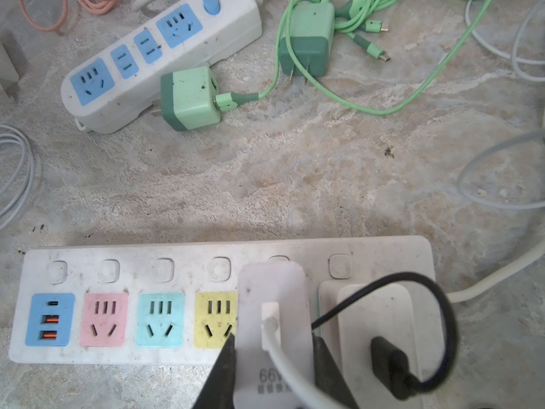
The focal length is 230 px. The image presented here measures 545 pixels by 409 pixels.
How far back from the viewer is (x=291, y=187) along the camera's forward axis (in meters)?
0.21

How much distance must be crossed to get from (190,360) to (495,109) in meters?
0.31

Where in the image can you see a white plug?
[273, 312]

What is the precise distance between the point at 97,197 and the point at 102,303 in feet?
0.34

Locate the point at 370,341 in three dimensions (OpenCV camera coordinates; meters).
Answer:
(0.049, 0.063, 0.110)

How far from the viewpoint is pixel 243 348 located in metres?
0.08

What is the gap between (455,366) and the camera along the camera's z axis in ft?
0.52

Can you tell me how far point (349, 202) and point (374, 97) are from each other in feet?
0.33

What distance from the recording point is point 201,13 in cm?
22.4

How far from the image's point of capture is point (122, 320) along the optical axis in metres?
0.16

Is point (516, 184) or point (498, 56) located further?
point (498, 56)

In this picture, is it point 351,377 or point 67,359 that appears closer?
point 351,377

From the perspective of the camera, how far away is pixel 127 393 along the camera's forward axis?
0.592ft

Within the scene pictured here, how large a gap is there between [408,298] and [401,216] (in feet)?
0.30

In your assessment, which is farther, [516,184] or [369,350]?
[516,184]

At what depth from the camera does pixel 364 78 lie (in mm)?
224

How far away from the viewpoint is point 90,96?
0.716 feet

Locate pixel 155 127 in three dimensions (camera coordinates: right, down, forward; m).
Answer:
(-0.118, -0.071, 0.237)
